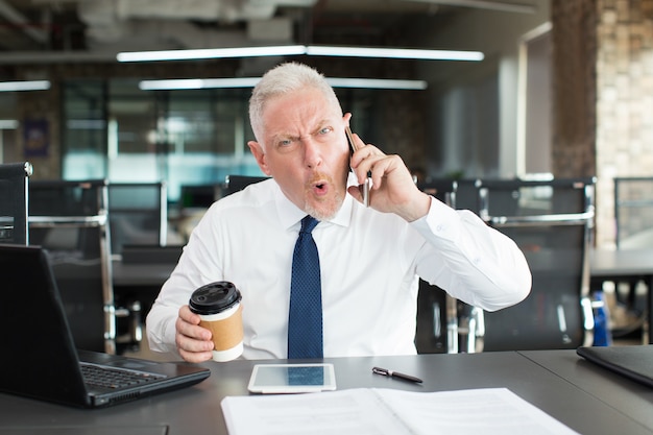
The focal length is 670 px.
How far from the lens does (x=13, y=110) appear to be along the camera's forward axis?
1318 cm

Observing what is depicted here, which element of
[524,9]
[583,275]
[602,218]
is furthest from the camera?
[524,9]

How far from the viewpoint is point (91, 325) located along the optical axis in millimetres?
2994

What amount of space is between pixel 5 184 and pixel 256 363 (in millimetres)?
572

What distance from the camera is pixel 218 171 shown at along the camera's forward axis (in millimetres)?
12844

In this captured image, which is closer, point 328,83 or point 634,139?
point 328,83

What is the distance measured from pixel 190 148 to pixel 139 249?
9591 millimetres

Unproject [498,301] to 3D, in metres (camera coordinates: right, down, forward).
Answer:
(0.40, 0.20, 1.55)

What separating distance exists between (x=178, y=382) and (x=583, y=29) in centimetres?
599

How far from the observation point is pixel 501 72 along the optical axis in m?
8.46

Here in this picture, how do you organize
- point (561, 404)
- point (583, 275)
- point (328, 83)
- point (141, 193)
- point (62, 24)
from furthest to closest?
point (62, 24), point (141, 193), point (583, 275), point (328, 83), point (561, 404)

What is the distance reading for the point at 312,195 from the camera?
155 cm

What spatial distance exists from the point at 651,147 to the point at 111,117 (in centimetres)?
982

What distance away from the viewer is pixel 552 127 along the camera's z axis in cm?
668

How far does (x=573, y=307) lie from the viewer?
118 inches

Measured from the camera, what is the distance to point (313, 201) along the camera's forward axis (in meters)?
1.55

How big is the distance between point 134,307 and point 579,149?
4.52 m

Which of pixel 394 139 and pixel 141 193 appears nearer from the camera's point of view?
pixel 141 193

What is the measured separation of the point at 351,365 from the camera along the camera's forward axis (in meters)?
1.23

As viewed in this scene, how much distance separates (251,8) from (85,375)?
7.92 m

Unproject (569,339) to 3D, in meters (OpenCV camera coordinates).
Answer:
(1.09, 0.55, 2.98)

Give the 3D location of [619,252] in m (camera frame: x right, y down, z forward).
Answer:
(1.70, 0.21, 3.88)

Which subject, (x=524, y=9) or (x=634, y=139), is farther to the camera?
(x=524, y=9)
